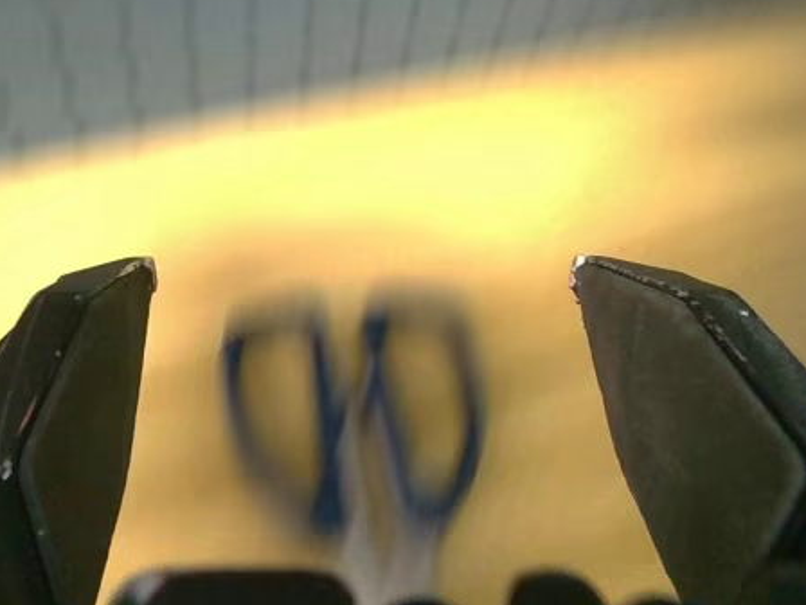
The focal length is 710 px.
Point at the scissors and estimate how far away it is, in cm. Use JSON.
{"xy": [384, 578], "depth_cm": 19.3}
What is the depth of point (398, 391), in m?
0.228
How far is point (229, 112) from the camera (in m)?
0.299
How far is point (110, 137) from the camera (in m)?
0.285
